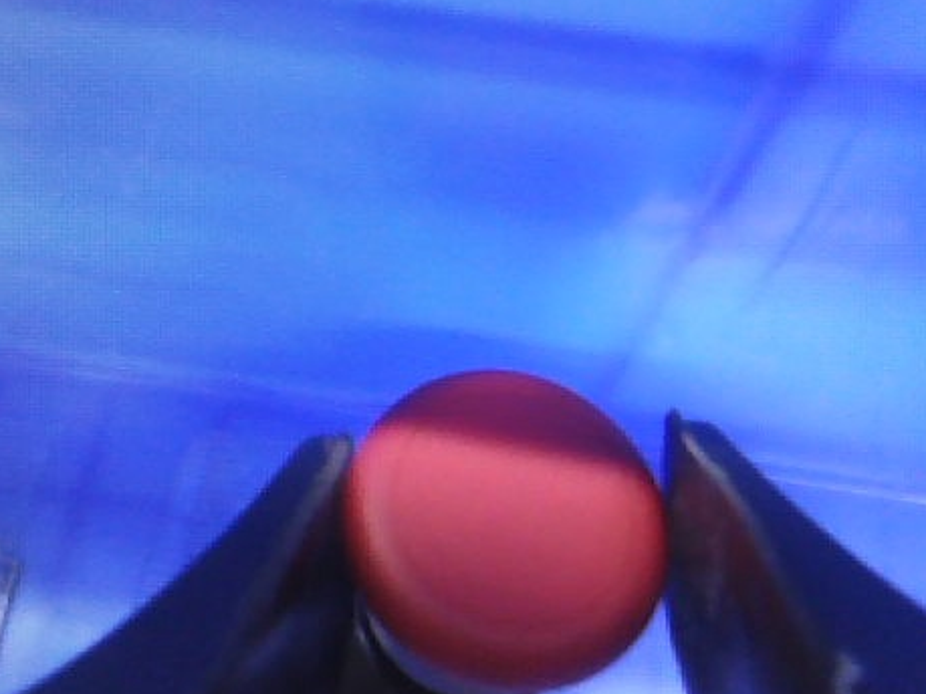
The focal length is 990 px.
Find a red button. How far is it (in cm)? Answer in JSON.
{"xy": [507, 525], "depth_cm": 9.9}
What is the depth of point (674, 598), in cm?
11.1
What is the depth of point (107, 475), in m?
0.18
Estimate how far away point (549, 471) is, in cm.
10.3
